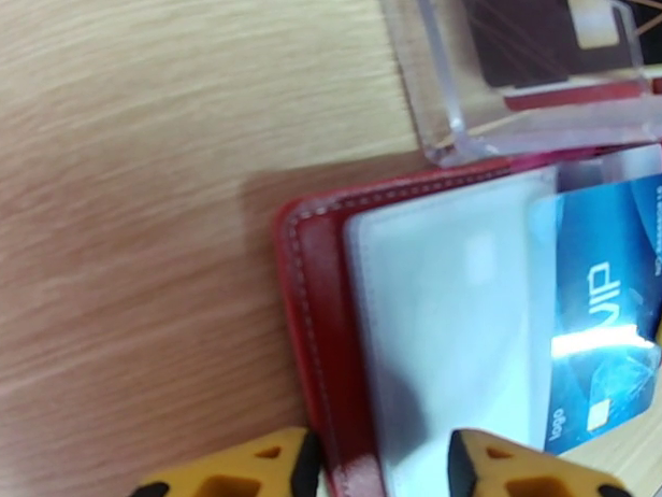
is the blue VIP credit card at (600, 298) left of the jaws Nope
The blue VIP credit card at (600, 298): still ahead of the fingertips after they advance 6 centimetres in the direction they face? Nope
